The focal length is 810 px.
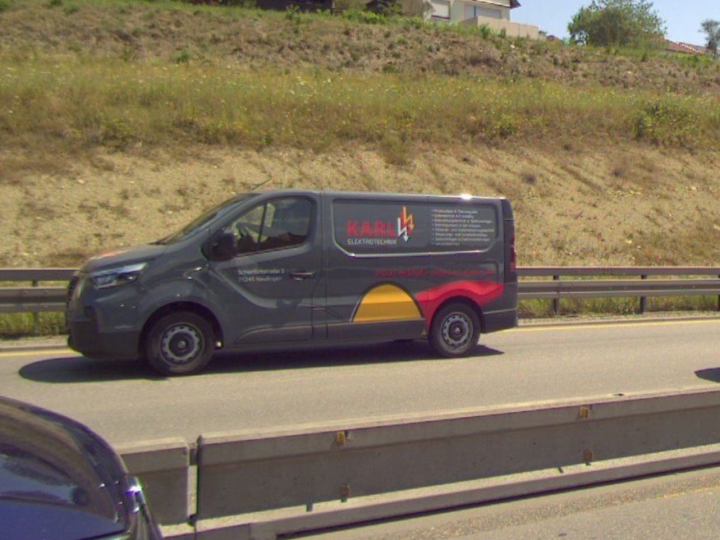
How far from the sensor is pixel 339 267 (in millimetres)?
9298

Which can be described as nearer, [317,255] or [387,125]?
[317,255]

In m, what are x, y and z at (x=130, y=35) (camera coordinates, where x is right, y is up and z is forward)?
(-9.09, 9.16, 35.11)

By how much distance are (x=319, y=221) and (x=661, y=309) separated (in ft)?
24.2

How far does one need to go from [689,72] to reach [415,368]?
40058mm

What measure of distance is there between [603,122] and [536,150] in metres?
4.05

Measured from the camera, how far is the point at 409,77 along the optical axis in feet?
108

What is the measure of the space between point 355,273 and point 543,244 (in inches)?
99.6

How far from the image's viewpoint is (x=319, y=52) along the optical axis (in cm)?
3657

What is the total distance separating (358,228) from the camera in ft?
31.5

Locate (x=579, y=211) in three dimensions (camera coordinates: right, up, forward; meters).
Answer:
(5.73, 1.49, 20.71)

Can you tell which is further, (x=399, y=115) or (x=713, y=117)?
(x=713, y=117)

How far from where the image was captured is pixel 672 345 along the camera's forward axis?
32.7 feet

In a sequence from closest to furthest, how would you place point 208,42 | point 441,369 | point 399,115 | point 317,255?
point 441,369 → point 317,255 → point 399,115 → point 208,42

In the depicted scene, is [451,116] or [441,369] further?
[451,116]

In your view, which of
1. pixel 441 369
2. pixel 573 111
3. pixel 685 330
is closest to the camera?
pixel 441 369

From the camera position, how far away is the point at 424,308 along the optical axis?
9656 mm

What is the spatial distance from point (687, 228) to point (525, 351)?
13434 millimetres

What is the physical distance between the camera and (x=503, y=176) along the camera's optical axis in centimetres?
2124

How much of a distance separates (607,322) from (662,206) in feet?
35.3

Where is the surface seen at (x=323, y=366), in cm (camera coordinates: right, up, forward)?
(-35, -96, 873)

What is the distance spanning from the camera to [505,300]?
10.0 m

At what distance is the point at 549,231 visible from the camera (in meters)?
10.3
